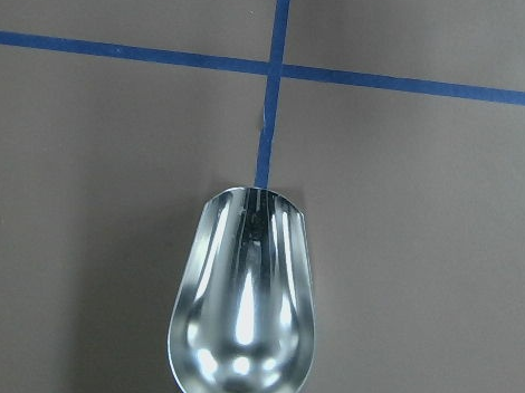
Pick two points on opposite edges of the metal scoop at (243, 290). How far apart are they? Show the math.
Physical span ≈ 9.2 cm
Opposite edges: (179, 290), (311, 290)
Span in the image = 311 − 179 = 132 px
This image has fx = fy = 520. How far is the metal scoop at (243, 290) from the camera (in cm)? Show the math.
Depth = focal length × physical span ÷ span in the image = 520 × 9.2 ÷ 132 = 36.2 cm
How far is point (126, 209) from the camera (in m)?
0.381
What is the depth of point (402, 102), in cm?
38.6
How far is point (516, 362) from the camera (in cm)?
37.6
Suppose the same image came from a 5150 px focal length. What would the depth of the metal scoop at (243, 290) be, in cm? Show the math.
Depth = focal length × physical span ÷ span in the image = 5150 × 9.2 ÷ 132 = 358.9 cm
